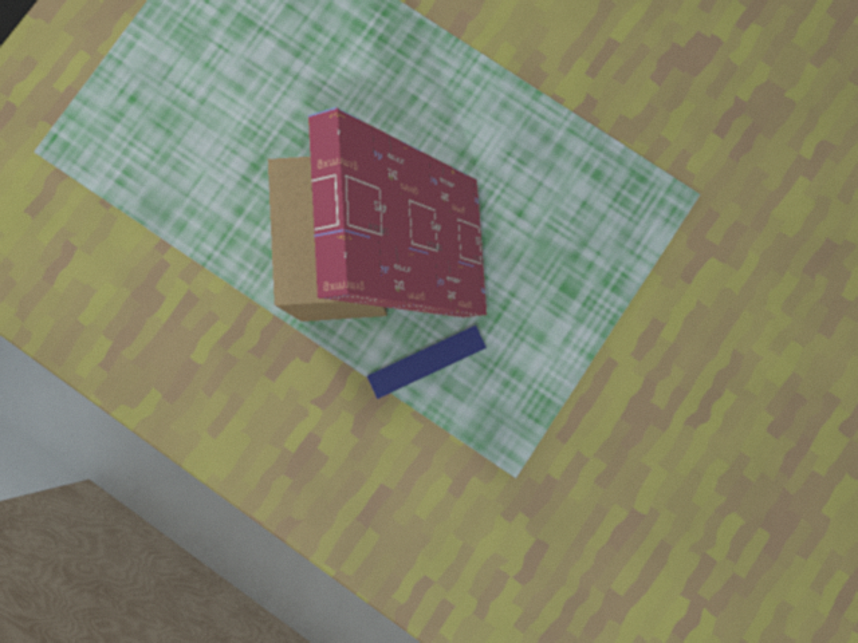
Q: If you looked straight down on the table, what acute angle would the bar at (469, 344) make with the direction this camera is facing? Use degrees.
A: 62
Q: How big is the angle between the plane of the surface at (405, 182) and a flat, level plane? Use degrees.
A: 61
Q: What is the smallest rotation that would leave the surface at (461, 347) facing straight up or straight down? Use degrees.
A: 0
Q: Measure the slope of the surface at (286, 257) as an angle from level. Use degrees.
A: 0
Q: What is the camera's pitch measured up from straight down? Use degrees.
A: 6
